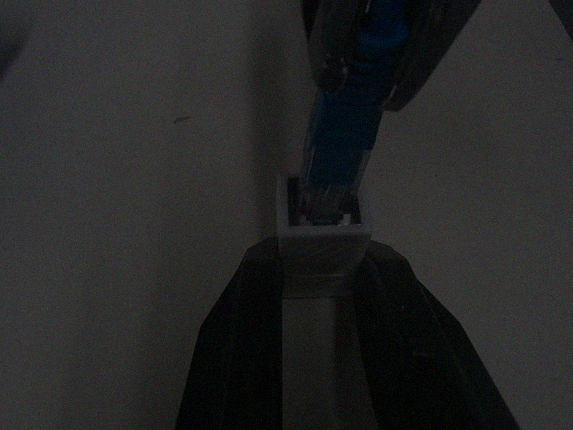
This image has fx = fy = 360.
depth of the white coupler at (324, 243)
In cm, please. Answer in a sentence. The z-distance from the camera to the white coupler at (324, 243) is 7.7cm.
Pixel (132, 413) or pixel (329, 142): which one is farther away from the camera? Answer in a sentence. Between pixel (132, 413) and pixel (329, 142), the object deeper in the scene is pixel (132, 413).
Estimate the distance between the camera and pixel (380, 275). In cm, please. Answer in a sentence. The scene depth at pixel (380, 275) is 7.4cm.
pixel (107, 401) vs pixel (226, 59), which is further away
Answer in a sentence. Between pixel (107, 401) and pixel (226, 59), the more distant from the lens is pixel (226, 59).
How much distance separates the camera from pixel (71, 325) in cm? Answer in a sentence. The distance from the camera to pixel (71, 325) is 9.8cm.
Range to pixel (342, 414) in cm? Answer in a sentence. From the viewpoint of this photo, pixel (342, 414) is 8.4cm away.
